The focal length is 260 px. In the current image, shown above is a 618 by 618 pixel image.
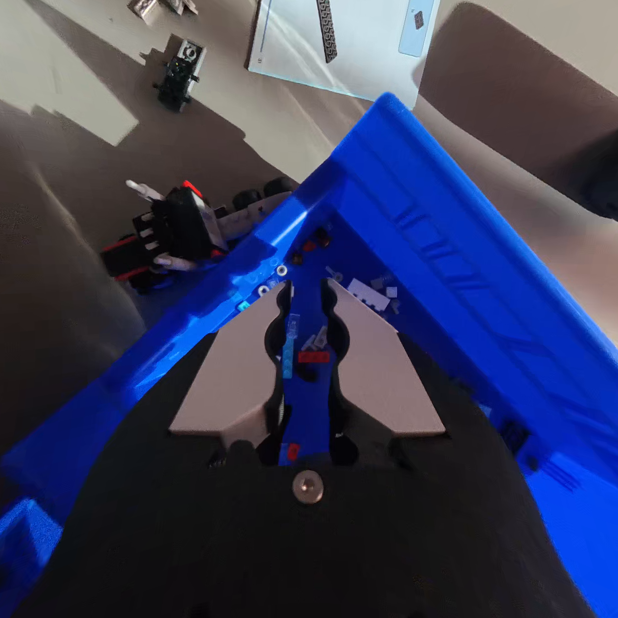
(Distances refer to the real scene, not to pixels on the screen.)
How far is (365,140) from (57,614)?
0.160m

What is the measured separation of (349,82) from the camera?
194 millimetres

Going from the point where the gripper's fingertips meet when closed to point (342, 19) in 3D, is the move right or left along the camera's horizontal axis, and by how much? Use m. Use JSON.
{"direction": "right", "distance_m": 0.026}

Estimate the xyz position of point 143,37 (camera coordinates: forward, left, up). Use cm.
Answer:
(19.1, 12.2, 19.9)

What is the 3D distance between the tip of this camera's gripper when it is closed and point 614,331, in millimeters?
252

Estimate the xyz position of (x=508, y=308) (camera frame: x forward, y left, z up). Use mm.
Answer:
(128, -98, 0)

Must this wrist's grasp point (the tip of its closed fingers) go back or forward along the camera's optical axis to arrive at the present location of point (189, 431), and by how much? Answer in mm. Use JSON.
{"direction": "back", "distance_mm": 90}

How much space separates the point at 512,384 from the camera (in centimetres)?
18.1

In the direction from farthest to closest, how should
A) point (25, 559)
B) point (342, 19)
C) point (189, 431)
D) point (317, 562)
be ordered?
point (342, 19) > point (25, 559) > point (189, 431) > point (317, 562)

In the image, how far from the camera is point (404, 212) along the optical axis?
0.137m

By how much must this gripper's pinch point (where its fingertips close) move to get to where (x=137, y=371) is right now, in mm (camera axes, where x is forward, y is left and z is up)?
(6, 103, -53)

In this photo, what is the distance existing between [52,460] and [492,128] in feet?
1.107

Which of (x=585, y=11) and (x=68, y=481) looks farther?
(x=585, y=11)

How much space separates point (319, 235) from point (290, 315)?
6.5cm

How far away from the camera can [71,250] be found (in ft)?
0.660

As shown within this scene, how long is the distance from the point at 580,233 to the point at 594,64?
12.4cm

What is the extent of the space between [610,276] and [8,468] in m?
0.385

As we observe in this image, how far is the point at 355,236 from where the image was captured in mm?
199

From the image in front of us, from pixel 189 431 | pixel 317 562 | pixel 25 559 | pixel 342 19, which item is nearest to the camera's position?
pixel 317 562

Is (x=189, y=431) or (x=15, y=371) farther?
(x=15, y=371)

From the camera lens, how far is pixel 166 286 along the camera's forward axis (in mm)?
197

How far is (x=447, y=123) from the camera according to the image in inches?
7.72

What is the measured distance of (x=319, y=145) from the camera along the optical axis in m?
0.197

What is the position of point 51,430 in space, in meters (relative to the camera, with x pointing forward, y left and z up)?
(0.125, 0.124, -0.058)

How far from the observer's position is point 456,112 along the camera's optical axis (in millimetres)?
196

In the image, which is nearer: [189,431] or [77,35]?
[189,431]

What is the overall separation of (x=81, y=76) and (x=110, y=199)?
90mm
